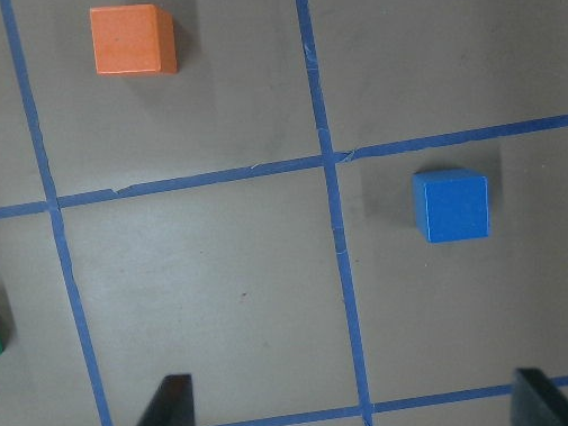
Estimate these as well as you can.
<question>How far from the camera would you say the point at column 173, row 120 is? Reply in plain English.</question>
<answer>I'd say 45 centimeters.</answer>
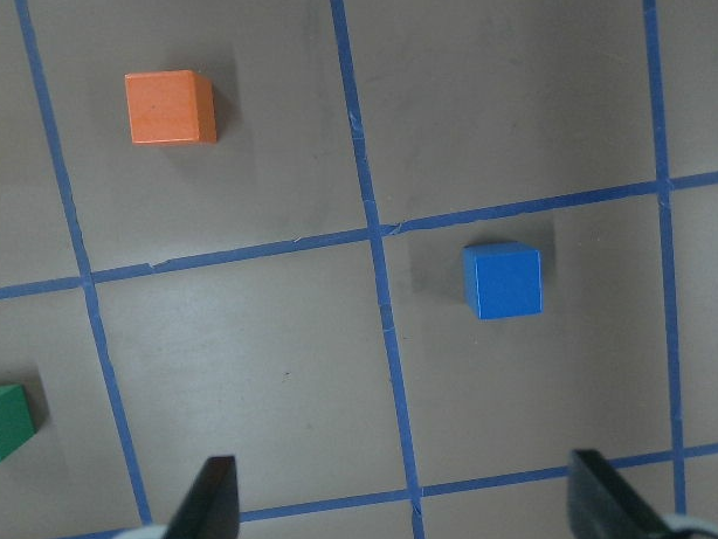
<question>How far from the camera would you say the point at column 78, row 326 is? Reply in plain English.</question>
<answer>I'd say 47 centimeters.</answer>
